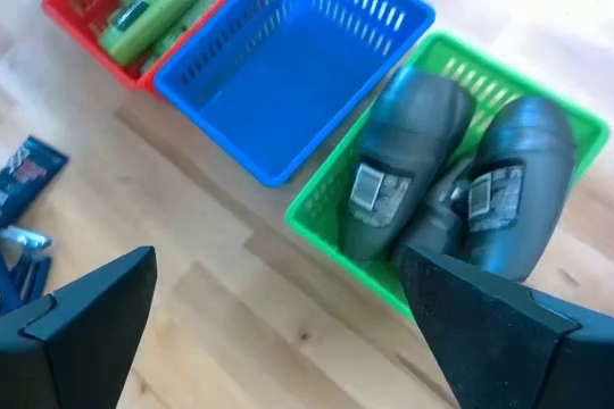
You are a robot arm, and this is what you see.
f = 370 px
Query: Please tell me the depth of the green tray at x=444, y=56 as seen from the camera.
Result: The green tray appears at a camera distance of 0.229 m.
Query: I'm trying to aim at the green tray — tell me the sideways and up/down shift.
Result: Centering the claw on the green tray means moving it 0.109 m to the right and 0.061 m up.
